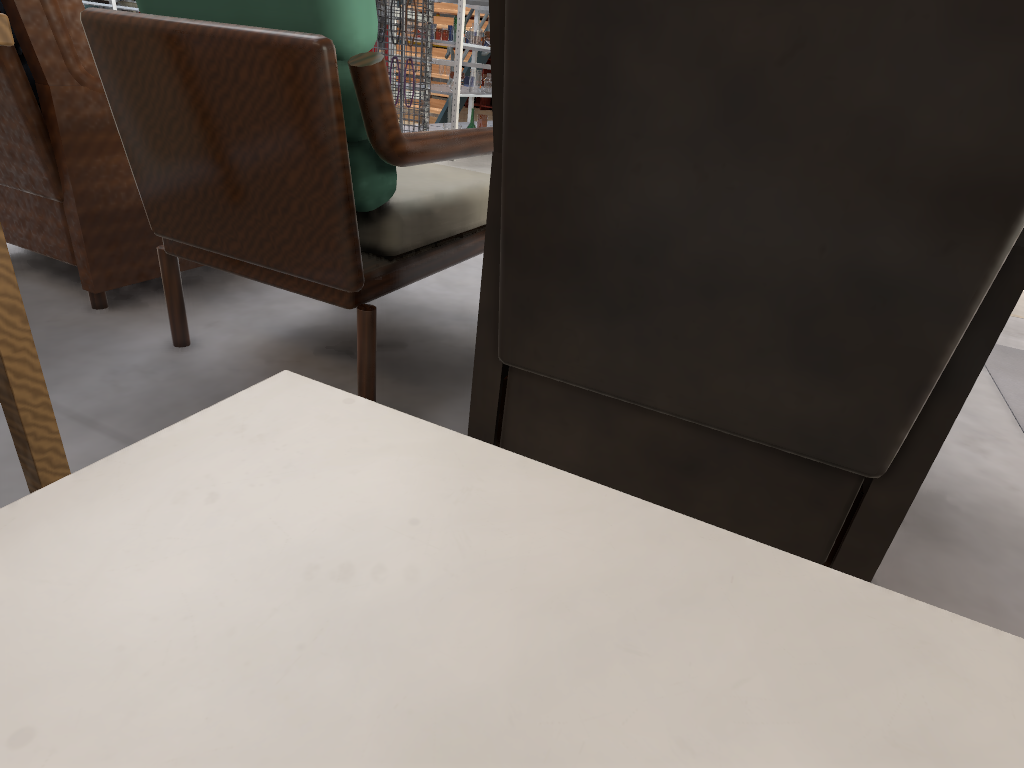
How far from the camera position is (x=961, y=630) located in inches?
16.57

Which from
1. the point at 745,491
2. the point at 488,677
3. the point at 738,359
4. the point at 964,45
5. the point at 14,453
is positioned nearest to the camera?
the point at 488,677

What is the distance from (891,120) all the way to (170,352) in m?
1.638

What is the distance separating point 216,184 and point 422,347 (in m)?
0.708

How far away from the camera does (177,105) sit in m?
1.213

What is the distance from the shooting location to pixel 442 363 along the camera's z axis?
1.729 metres

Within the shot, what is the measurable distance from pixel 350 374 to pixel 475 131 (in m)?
0.690

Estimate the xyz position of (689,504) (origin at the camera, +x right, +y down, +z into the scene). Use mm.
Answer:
(295, 201, 1013)

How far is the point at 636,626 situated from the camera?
393mm

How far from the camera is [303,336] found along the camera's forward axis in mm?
1787

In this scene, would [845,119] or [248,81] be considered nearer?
[845,119]

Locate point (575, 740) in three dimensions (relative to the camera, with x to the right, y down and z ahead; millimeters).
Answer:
(34, 189, 322)

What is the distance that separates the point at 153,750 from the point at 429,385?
1324 mm

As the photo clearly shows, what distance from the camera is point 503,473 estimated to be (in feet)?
1.719

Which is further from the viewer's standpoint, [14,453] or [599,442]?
[14,453]

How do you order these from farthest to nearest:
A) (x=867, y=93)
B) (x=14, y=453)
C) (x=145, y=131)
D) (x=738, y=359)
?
(x=145, y=131), (x=14, y=453), (x=738, y=359), (x=867, y=93)

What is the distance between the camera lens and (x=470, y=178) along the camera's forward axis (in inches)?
70.54

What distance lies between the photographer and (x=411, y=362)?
1.714 meters

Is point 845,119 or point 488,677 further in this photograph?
point 845,119

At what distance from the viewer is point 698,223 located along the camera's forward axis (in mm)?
777

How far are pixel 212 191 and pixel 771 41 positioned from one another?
3.699 feet

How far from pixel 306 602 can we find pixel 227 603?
0.154 ft

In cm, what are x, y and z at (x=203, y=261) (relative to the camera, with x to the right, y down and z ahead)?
(-73.6, -29.2, 145.2)
